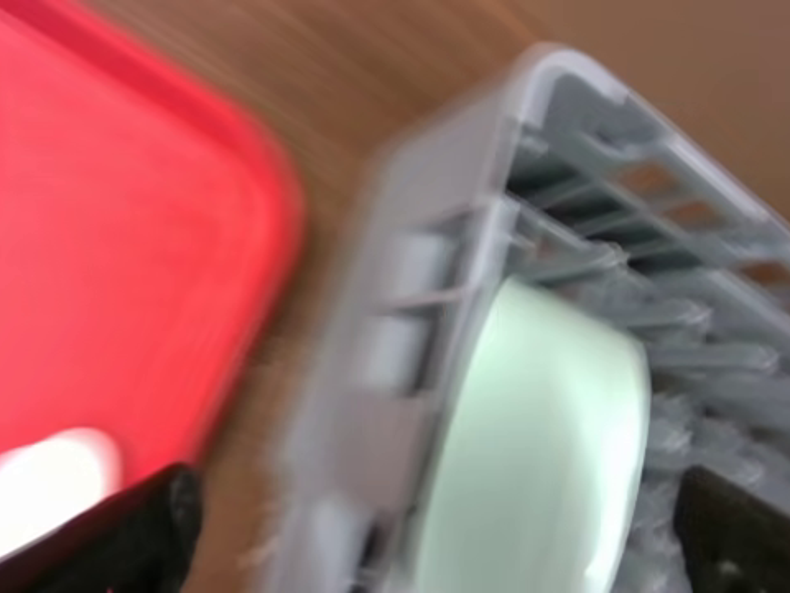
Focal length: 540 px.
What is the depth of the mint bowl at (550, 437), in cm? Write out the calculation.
Physical size ~ 5.2 cm
Edges: (448, 432), (637, 482)
Size in pixels = sqrt((637 - 448)**2 + (482 - 432)**2) = 196 px
Depth = focal length * physical size / size in pixels = 540 * 5.2 / 196 = 14.3 cm
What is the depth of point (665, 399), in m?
0.320
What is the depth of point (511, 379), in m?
0.139
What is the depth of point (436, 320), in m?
0.161
